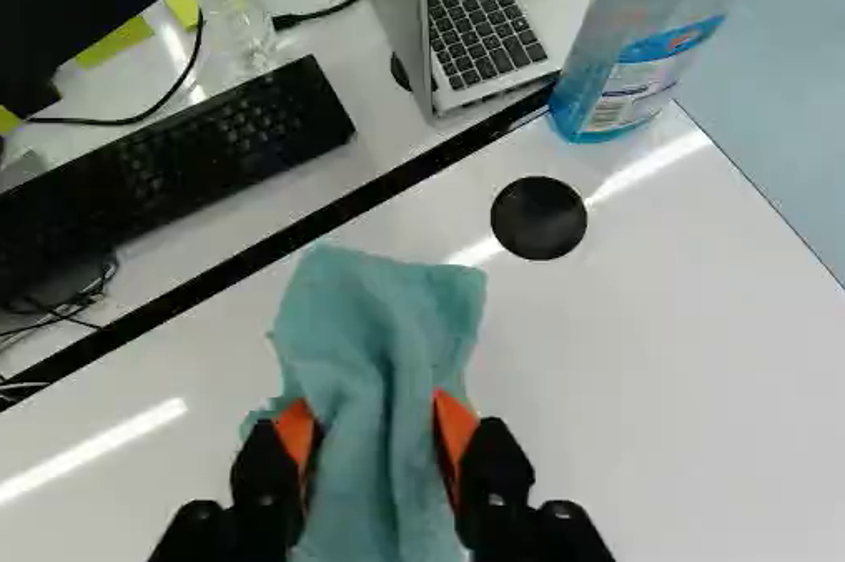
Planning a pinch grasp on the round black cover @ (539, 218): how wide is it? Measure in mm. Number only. 90
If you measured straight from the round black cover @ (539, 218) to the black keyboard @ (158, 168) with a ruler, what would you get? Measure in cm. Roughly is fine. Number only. 39
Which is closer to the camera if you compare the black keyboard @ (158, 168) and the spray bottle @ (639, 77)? spray bottle
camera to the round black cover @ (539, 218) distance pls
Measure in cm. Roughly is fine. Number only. 39
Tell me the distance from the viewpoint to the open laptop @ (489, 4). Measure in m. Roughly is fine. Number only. 0.42
